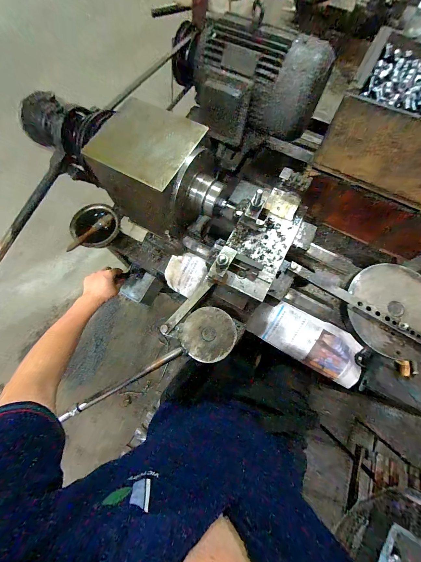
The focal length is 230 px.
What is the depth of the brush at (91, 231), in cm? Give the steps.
Opposite edges: (66, 251), (112, 217)
Actual size parallel to the image plane ≈ 15.8 cm
Size in pixels = √((112 − 66)² + (251 − 217)²) = 57 px
Distance = focal length × actual size ÷ size in pixels = 230 × 15.8 ÷ 57 = 63.8 cm
